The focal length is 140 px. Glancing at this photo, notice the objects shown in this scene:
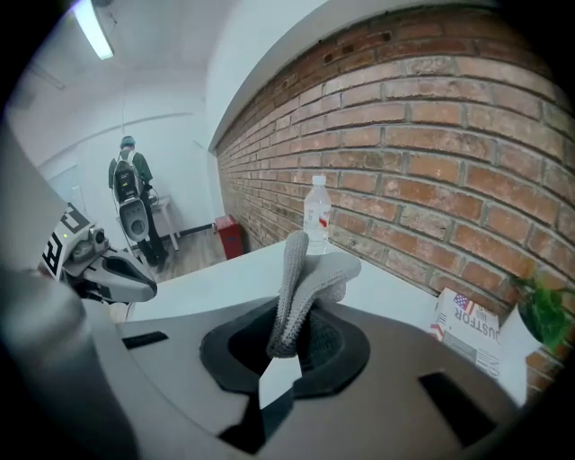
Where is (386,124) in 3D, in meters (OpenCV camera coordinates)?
(0.227, -0.242, 0.225)

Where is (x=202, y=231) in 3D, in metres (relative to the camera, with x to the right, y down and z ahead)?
(-1.695, 0.046, 2.407)

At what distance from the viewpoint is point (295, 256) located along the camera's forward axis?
111mm

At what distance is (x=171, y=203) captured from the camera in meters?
1.962

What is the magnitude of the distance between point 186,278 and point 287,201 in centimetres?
50.3

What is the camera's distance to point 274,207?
752 millimetres

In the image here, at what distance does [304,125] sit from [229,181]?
138.5 centimetres

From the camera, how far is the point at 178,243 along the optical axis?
6.590ft

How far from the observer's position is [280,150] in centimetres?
57.5

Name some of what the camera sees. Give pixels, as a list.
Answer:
- person (146, 172)

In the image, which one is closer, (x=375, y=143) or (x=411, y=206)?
(x=411, y=206)

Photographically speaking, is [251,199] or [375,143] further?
[251,199]

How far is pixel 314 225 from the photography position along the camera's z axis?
32.7cm

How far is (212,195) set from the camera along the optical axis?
2270 mm

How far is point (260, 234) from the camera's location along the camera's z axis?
41.69 inches

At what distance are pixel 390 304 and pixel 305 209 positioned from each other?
29.6 centimetres

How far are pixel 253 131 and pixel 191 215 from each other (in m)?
2.206

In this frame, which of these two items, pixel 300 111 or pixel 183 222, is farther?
pixel 183 222
